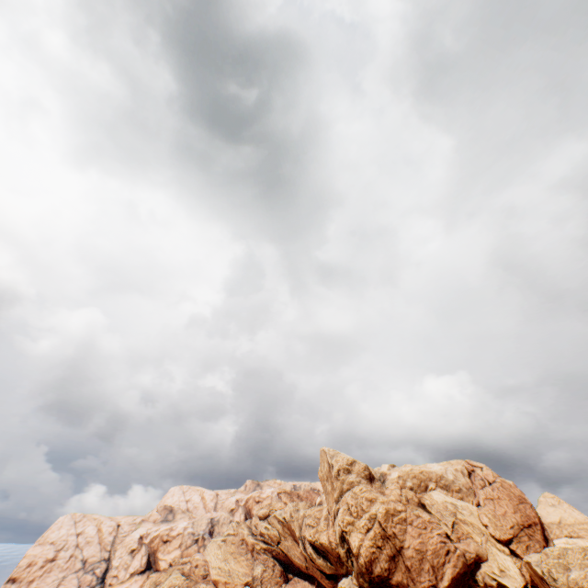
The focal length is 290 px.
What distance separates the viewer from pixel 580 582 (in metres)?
39.0

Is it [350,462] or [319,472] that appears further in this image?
[319,472]

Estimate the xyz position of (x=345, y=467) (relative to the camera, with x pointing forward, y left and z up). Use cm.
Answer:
(6900, -1218, -4065)

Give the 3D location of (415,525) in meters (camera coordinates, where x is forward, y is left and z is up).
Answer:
(55.47, -22.97, -43.59)

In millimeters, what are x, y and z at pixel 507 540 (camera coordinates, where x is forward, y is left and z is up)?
(55781, -40529, -46804)

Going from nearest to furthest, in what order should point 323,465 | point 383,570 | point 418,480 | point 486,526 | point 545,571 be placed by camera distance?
1. point 545,571
2. point 383,570
3. point 486,526
4. point 418,480
5. point 323,465

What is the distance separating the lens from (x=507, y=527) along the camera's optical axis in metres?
57.1

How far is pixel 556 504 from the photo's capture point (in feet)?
236

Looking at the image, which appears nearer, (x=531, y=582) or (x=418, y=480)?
(x=531, y=582)

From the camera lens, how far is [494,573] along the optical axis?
173 ft

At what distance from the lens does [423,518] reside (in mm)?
56531

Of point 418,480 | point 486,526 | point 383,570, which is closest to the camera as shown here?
point 383,570

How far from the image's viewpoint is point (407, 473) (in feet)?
227

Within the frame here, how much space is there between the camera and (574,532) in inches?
2511

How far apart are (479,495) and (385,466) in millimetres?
20491

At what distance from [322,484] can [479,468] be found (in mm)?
38898

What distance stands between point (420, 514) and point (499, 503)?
18940mm

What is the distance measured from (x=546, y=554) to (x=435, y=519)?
1647 centimetres

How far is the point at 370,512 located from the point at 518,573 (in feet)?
87.2

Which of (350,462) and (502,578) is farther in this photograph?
(350,462)

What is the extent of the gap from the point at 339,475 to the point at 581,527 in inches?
2080

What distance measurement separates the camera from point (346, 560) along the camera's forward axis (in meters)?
57.1

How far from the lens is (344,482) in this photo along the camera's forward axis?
218 feet
